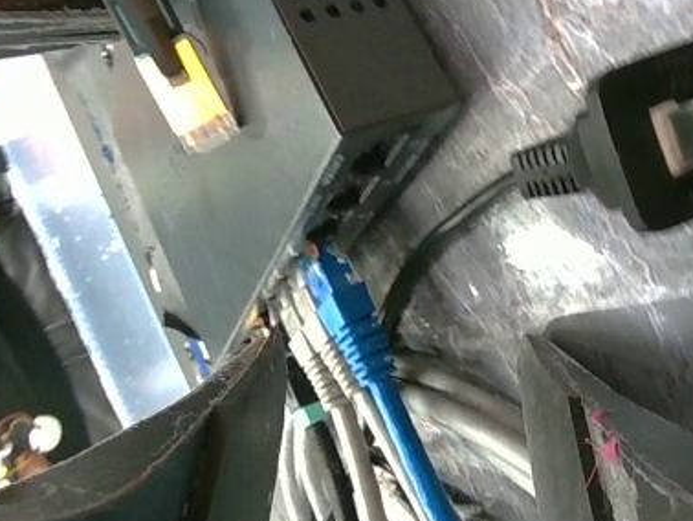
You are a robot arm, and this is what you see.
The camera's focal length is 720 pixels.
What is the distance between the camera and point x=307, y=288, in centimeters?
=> 18 cm.
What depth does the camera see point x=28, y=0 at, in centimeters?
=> 17 cm.
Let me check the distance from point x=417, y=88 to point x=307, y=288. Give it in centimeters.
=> 6 cm.
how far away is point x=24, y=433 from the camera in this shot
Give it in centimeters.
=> 89 cm.
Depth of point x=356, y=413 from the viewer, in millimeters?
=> 189 mm.
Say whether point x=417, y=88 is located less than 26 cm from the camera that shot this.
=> Yes.
